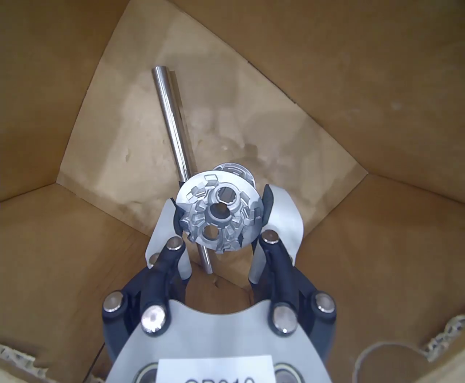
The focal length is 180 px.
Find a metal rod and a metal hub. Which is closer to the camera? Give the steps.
Metal rod: pixel (164, 84), depth ~ 15.7 cm
Metal hub: pixel (236, 206), depth ~ 11.0 cm
Comparison: 11.0 < 15.7
Answer: metal hub
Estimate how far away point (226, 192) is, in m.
0.115
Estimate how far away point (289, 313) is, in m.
0.066
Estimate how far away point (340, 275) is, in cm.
16.5
